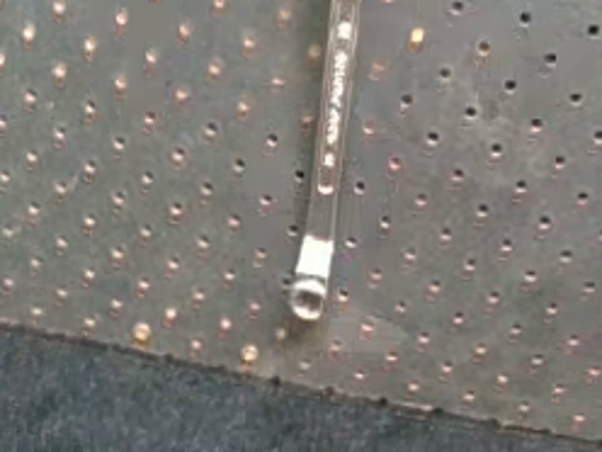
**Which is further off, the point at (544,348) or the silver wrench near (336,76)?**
point at (544,348)

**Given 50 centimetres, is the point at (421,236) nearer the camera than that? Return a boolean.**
True

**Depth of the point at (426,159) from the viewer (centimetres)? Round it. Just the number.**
32

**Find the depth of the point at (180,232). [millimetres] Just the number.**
355

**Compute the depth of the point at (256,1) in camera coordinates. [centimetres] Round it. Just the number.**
31

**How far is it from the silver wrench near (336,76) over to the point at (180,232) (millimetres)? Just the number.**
106

